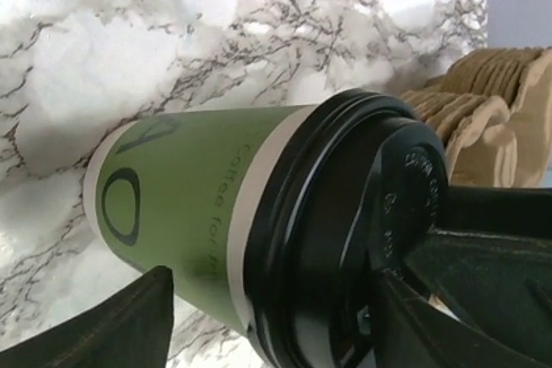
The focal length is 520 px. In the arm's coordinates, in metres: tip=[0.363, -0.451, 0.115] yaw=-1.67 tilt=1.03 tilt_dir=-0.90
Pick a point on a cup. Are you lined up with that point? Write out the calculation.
Cup: at (199, 200)
Going straight down, the gripper lands at: (271, 270)
Offset right in the picture ≈ -0.008 m
Offset up in the picture ≈ 0.019 m
Picture right, in the arm's axes = (cos(yaw), sin(yaw)) = (cos(-1.67), sin(-1.67)) = (-0.099, -0.995)
Picture up, in the arm's axes = (-sin(yaw), cos(yaw)) = (0.995, -0.099)
Move = offset right × picture right + offset up × picture up = -0.008 × (-0.099, -0.995) + 0.019 × (0.995, -0.099) = (0.020, 0.006) m
Target = tip + move = (0.363, -0.451) + (0.020, 0.006) = (0.383, -0.445) m
Distance to move = √(0.020² + 0.006²) = 0.021 m
Lined up (within 0.02 m)? 0.021 ≥ 0.02, so no
